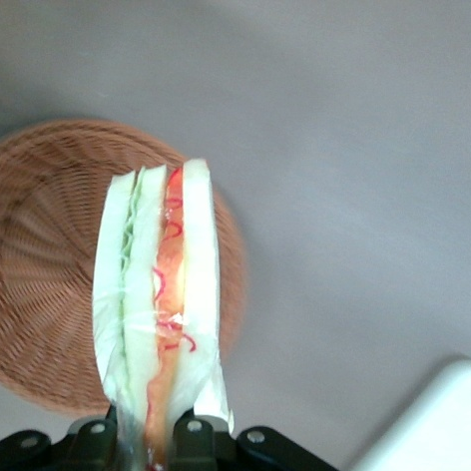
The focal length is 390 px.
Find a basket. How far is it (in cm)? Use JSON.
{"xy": [17, 280], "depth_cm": 41.6}
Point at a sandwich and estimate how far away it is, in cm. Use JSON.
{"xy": [156, 289], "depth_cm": 14.2}
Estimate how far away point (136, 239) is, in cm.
15.0
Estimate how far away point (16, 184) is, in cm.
38.2
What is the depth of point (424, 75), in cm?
37.4
